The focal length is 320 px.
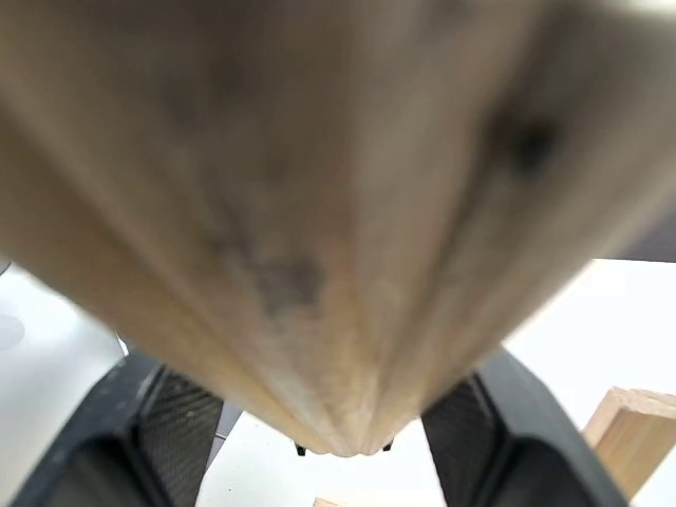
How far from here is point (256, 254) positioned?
0.060 metres

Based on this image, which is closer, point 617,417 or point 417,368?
point 417,368

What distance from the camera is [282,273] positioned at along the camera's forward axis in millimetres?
62

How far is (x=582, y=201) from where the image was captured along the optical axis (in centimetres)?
6.9

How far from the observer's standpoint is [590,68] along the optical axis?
0.204ft

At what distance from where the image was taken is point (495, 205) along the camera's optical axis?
0.061 metres

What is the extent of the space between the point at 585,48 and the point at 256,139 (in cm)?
6.6

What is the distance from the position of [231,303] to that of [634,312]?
0.765 meters

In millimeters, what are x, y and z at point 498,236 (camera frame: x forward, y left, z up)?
(63, -34, 7)

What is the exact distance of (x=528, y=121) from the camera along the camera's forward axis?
64 mm

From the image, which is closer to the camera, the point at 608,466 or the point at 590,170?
the point at 590,170

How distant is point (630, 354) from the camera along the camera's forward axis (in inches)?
19.36

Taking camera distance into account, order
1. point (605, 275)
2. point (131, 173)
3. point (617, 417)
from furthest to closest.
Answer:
point (605, 275)
point (617, 417)
point (131, 173)

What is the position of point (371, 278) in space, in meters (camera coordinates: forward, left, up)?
(0.063, -0.009, -0.001)

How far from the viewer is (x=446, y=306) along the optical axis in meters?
0.069

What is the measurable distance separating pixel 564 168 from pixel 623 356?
60.5 centimetres

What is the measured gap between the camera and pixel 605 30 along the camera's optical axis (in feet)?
0.197

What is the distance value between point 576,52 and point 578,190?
27mm

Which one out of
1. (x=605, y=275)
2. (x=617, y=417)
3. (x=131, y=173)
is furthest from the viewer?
(x=605, y=275)

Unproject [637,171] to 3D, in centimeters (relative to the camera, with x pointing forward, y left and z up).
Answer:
(7.0, -6.8, 2.2)

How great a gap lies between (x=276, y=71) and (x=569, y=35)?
57 mm

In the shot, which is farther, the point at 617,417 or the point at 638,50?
the point at 617,417

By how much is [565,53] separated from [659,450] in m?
0.231
